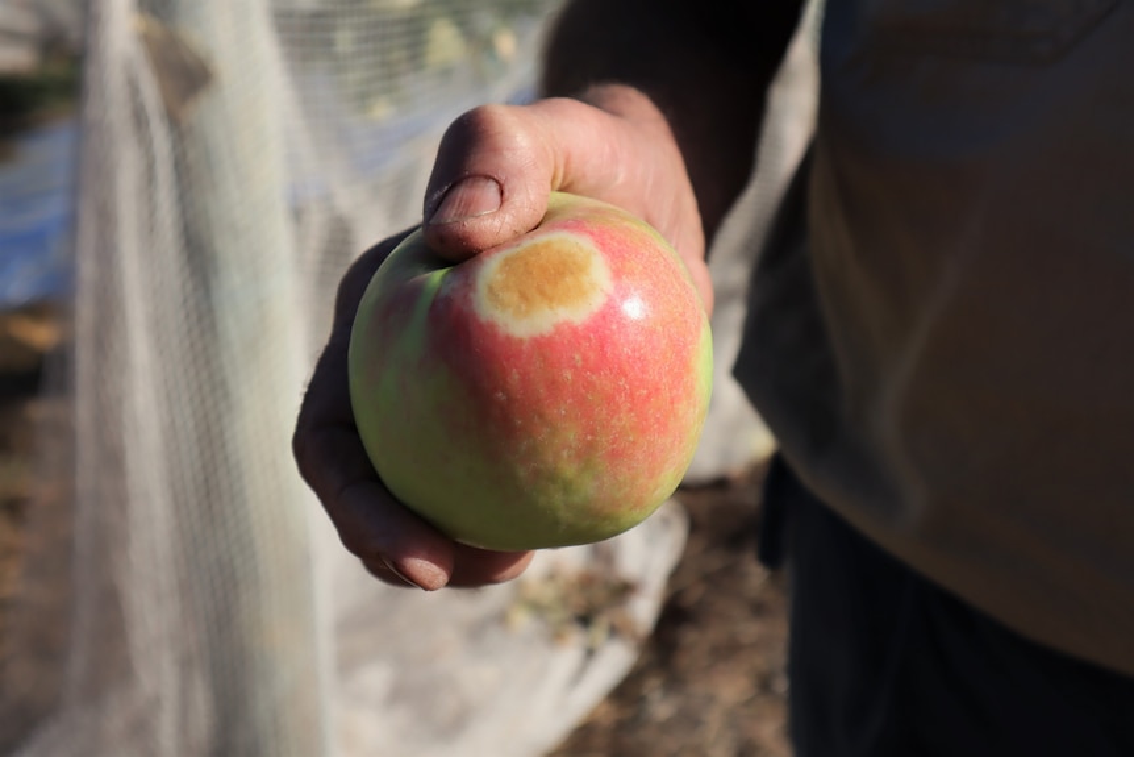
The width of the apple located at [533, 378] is 0.080 m.
